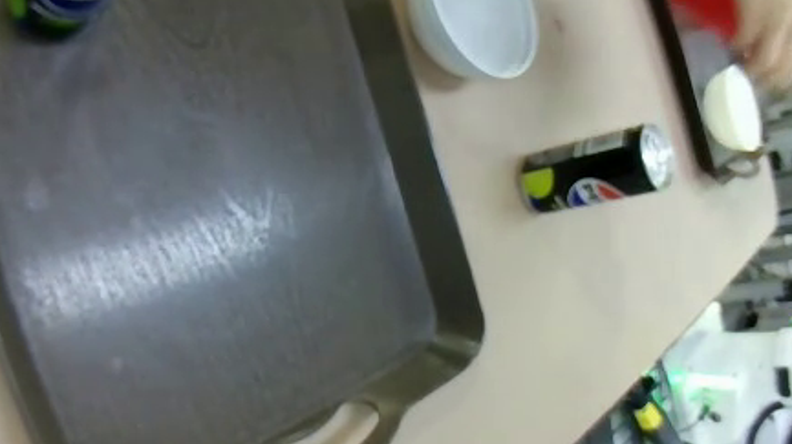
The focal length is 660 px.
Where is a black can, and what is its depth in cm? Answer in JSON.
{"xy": [619, 165], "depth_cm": 45.8}
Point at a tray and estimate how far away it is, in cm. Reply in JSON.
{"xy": [209, 223], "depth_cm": 33.3}
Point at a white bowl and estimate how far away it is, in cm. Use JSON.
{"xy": [472, 15], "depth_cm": 50.1}
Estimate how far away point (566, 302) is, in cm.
55.1
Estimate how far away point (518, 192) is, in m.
0.52
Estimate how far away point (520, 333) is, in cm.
50.4
